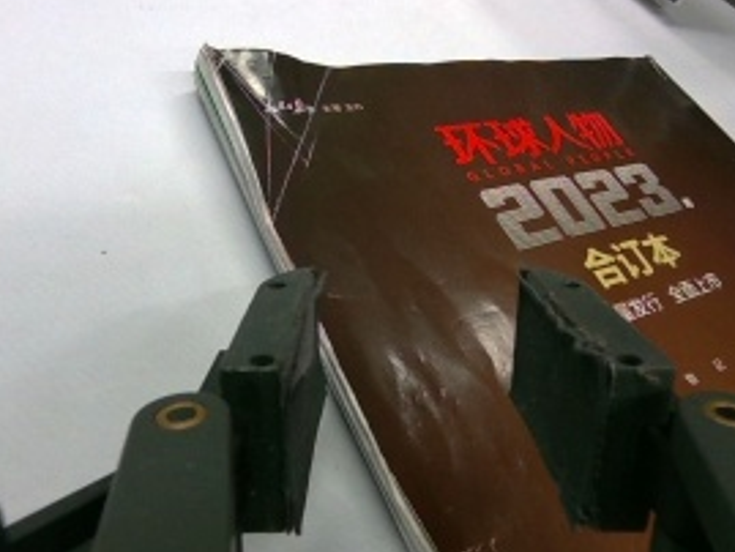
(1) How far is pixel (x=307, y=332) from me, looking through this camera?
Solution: About 8.7 centimetres.
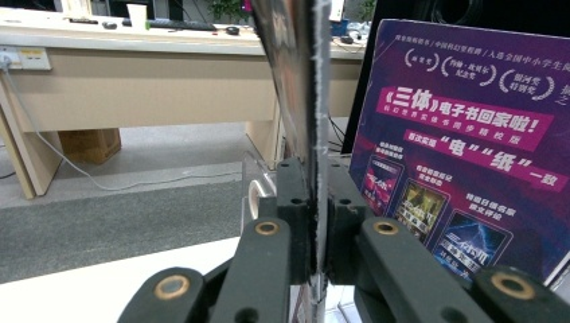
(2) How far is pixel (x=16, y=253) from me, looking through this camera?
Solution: About 105.9 centimetres.
